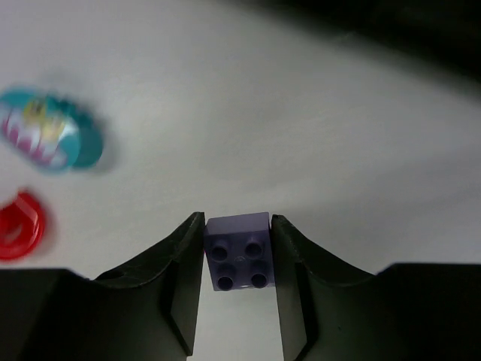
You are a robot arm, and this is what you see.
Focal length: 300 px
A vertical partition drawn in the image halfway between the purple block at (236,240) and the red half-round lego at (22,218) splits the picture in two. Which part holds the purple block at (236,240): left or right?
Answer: Right.
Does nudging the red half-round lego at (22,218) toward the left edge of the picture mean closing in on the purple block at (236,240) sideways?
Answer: No.
